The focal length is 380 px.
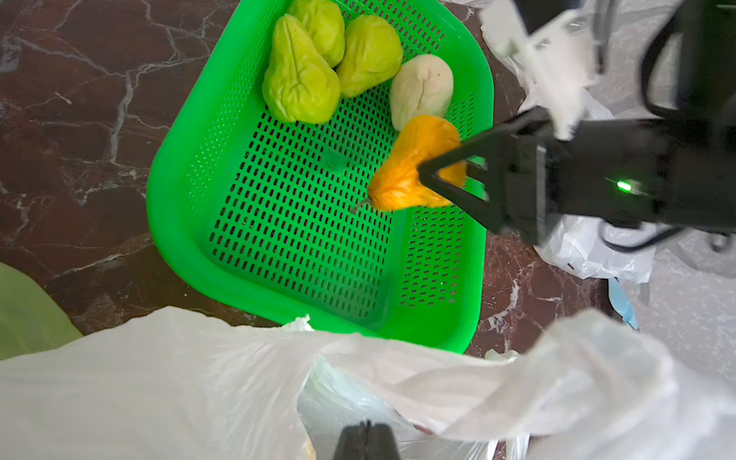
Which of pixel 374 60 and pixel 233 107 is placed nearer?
pixel 233 107

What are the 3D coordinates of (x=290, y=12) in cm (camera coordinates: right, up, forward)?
(-7.6, 20.2, 37.7)

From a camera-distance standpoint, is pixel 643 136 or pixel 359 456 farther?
pixel 643 136

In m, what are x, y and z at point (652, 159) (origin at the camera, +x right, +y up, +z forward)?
(0.152, 0.035, 0.203)

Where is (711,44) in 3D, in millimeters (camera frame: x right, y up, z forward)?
(144, 73, 158)

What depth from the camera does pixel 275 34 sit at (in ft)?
1.128

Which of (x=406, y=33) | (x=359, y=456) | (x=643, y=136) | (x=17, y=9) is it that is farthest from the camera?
(x=406, y=33)

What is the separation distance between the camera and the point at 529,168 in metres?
0.224

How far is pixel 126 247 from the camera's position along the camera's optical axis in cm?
29.0

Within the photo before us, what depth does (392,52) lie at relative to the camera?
16.32 inches

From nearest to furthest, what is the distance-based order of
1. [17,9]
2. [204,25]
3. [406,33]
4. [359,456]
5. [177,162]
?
[359,456]
[177,162]
[17,9]
[204,25]
[406,33]

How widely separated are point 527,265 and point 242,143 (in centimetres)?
41.3

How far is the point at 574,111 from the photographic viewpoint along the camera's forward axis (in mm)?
225

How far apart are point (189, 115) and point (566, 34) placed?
9.07 inches

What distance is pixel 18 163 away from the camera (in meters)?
0.270

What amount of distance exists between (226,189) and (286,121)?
80 millimetres

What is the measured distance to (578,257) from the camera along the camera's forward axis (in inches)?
20.15

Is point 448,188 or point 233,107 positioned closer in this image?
point 448,188

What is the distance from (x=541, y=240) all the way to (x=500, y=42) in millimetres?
116

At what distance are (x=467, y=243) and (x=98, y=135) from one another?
1.058 ft

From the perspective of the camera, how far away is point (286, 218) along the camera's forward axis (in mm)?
360

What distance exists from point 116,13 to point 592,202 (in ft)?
1.343

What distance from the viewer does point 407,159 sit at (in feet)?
1.011
